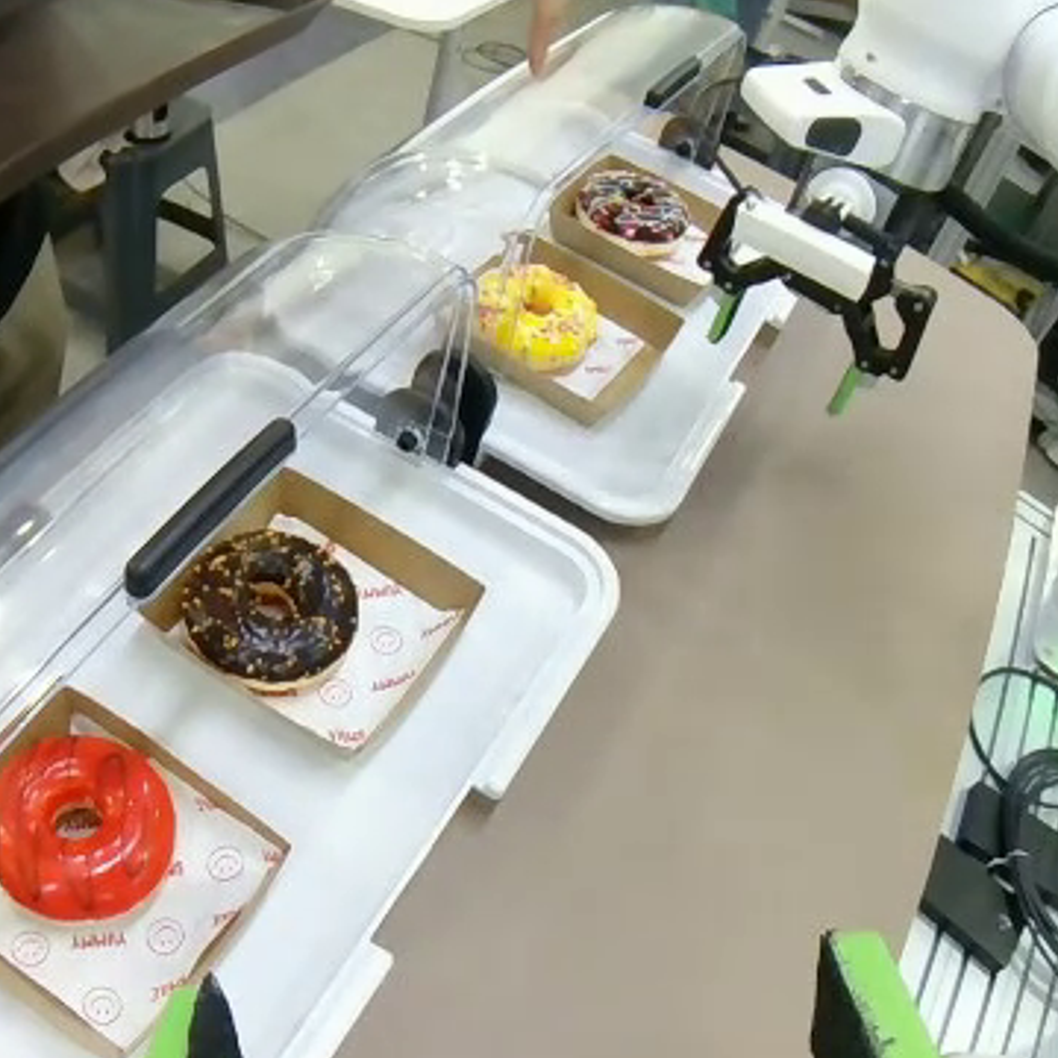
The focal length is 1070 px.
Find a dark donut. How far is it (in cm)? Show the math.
Position in the image: (271, 609)
Endpoints: (183, 608), (357, 608)
Size in the image = 357 - 183 = 174 px
Actual size ≈ 9.1 cm
Depth = focal length × actual size / size in the image = 1070 × 9.1 / 174 = 56.0 cm
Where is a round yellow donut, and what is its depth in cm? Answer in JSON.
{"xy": [545, 333], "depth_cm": 70.2}
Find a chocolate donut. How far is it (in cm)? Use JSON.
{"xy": [624, 207], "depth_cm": 79.4}
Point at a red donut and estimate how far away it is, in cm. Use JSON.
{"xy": [74, 815], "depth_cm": 47.7}
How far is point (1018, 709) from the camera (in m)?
0.849
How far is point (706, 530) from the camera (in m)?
0.679
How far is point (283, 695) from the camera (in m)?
0.547
